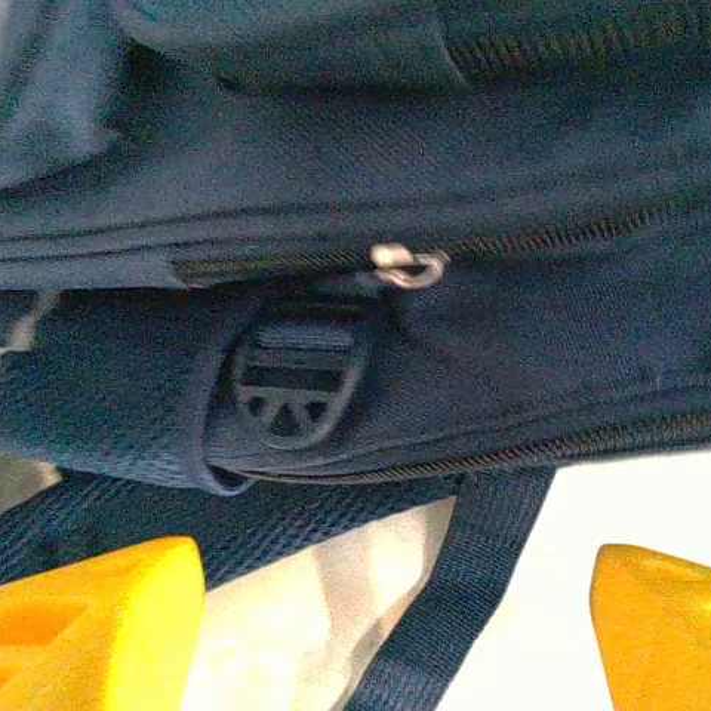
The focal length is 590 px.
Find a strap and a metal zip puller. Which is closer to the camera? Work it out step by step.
Strap: at (409, 674), depth ≈ 18.3 cm
Metal zip puller: at (406, 270), depth ≈ 11.8 cm
Compare the depths: 11.8 < 18.3
Closer to the camera: metal zip puller
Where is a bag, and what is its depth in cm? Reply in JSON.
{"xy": [393, 332], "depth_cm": 13.0}
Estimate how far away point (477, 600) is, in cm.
18.6
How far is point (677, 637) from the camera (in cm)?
6.8
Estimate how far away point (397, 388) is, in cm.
12.6
